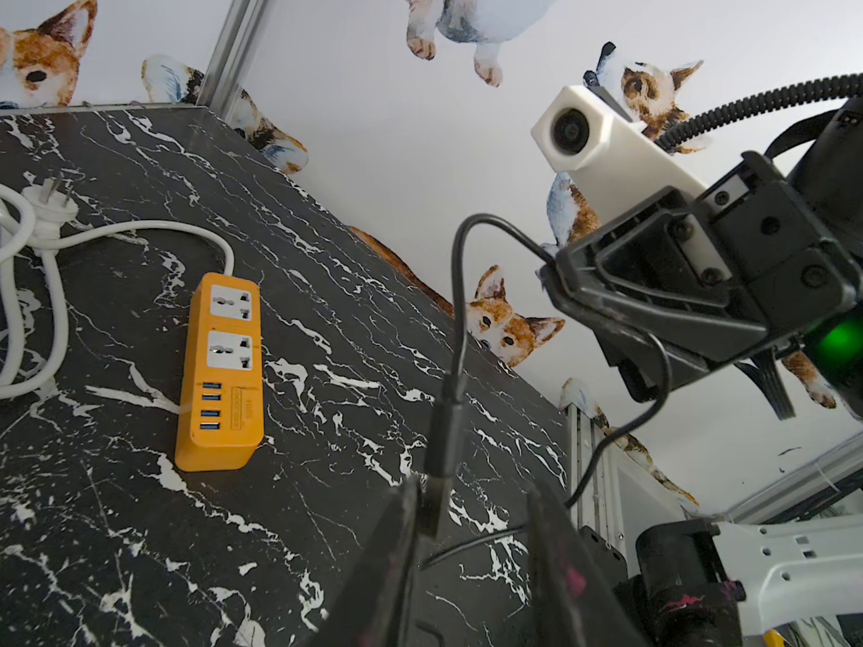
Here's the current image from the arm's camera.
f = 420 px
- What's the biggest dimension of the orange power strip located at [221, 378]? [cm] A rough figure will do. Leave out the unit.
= 16
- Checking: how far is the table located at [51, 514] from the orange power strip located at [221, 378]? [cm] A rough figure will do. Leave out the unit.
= 11
